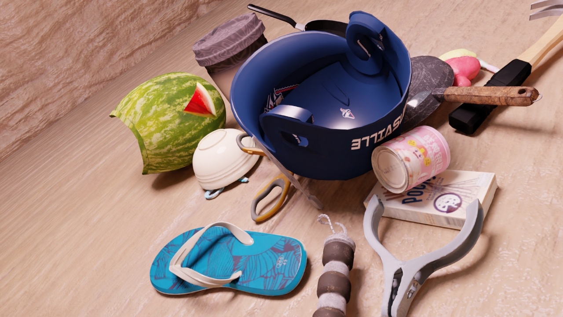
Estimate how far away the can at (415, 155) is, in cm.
51.8
